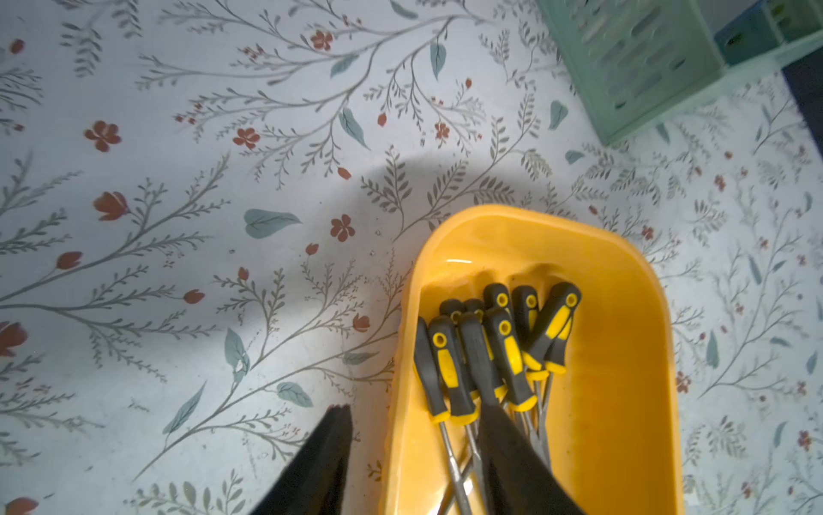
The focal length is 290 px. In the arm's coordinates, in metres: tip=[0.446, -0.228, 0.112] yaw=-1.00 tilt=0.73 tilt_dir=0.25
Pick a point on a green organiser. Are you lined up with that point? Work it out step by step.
Green organiser: pixel (650, 65)
Going straight down, the gripper lands at: (372, 376)
Offset right in the image ~ 0.192 m
Offset up in the image ~ 0.203 m
Image right, in the arm's axes = (cos(yaw), sin(yaw)) = (cos(-1.00), sin(-1.00)) = (0.540, -0.841)
Image up, in the arm's axes = (-sin(yaw), cos(yaw)) = (0.841, 0.540)
Move = offset right * image right + offset up * image up = 0.192 * (0.540, -0.841) + 0.203 * (0.841, 0.540) = (0.274, -0.052) m
Goal = tip + move = (0.446, -0.228) + (0.274, -0.052) = (0.720, -0.280) m
Distance to move = sqrt(0.274**2 + (-0.052)**2) = 0.279 m
Lined up (within 0.02 m)? 0.279 >= 0.02, so no
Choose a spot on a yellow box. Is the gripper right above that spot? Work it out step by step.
Yellow box: pixel (613, 406)
Going straight down, the gripper lands at: (372, 376)
Offset right in the image ~ 0.159 m
Offset up in the image ~ -0.023 m
Image right, in the arm's axes = (cos(yaw), sin(yaw)) = (cos(-1.00), sin(-1.00)) = (0.540, -0.841)
Image up, in the arm's axes = (-sin(yaw), cos(yaw)) = (0.841, 0.540)
Move = offset right * image right + offset up * image up = 0.159 * (0.540, -0.841) + (-0.023) * (0.841, 0.540) = (0.067, -0.146) m
Goal = tip + move = (0.446, -0.228) + (0.067, -0.146) = (0.513, -0.374) m
Distance to move = sqrt(0.067**2 + (-0.146)**2) = 0.161 m
Lined up (within 0.02 m)? 0.161 >= 0.02, so no
